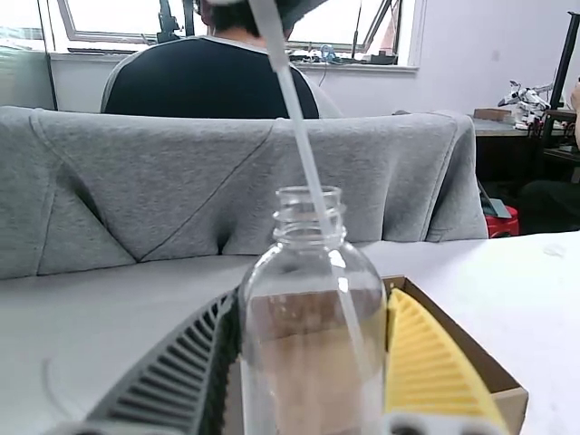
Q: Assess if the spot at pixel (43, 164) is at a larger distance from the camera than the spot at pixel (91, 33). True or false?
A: false
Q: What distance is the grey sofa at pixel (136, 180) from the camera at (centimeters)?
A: 38.3cm
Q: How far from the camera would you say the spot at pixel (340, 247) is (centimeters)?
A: 11.6cm
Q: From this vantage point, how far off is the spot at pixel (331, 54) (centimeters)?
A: 239.7cm
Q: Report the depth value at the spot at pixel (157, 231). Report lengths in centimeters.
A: 44.3cm
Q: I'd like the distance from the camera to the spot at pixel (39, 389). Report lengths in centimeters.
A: 33.2cm
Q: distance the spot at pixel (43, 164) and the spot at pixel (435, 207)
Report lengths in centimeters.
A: 44.5cm
